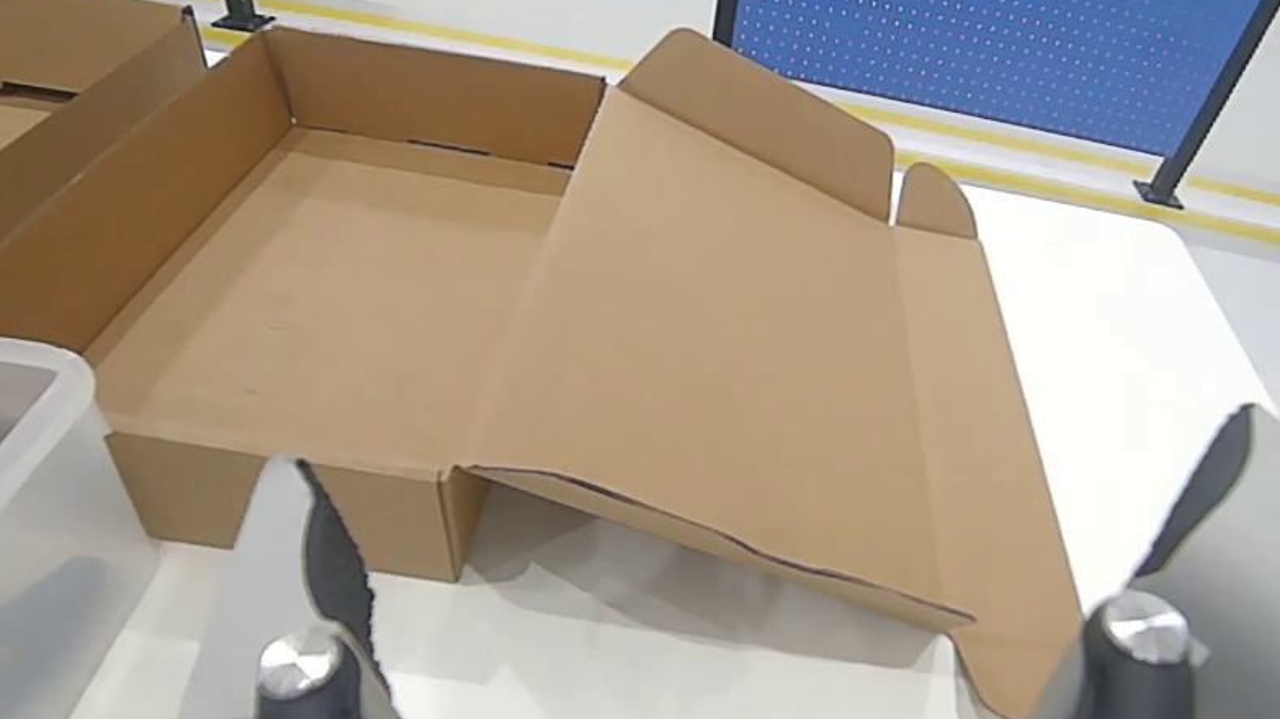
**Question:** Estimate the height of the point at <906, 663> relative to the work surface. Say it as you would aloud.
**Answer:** zero centimetres

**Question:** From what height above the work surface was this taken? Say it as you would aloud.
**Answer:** twenty-eight centimetres

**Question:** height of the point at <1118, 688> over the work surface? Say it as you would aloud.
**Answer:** twenty-two centimetres

